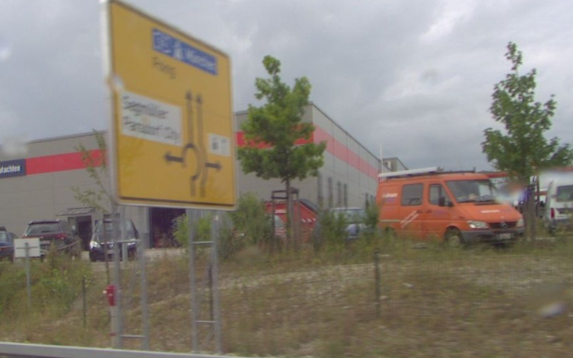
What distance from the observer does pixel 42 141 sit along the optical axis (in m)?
38.9

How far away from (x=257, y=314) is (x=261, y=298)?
1.78ft

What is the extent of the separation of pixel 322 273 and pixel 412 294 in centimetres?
284

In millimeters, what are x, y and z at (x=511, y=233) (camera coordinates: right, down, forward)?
(5984, 1497, 18588)

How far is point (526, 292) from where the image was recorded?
10.8m

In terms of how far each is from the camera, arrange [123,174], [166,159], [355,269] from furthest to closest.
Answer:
[355,269] → [166,159] → [123,174]

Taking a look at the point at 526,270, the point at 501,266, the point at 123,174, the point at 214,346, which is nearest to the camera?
the point at 123,174

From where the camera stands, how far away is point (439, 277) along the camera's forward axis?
38.2 ft

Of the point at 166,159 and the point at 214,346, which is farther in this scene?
the point at 214,346

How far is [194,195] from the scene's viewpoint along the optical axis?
749 cm

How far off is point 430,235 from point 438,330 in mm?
10616

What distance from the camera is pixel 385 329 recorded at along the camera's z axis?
972 centimetres

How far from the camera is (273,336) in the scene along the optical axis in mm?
9339

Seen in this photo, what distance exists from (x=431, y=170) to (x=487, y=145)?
10.5 feet

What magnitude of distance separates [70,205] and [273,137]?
24.7 m

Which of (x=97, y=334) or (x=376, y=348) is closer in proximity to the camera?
(x=376, y=348)

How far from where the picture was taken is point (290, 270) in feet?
48.9

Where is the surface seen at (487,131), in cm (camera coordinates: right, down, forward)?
(625, -136, 2221)

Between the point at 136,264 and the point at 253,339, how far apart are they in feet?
32.8

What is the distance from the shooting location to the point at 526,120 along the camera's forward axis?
2143 cm

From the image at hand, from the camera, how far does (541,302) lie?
9883 millimetres

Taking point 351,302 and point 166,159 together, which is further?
point 351,302

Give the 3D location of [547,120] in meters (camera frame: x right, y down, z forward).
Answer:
(7.63, -1.56, 21.16)
